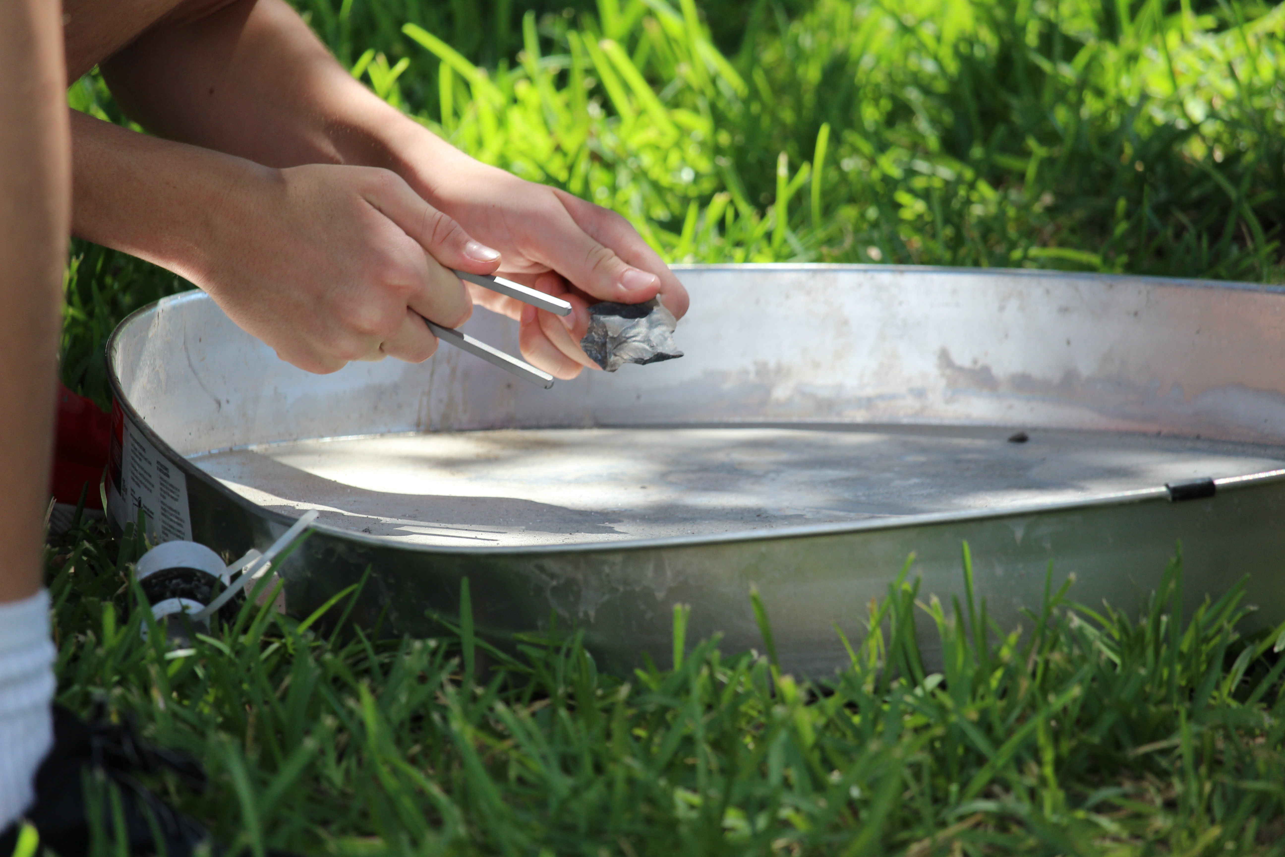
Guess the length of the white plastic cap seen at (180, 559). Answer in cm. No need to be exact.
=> about 5 cm
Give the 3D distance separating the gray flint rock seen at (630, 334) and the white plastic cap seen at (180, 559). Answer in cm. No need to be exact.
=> about 31 cm
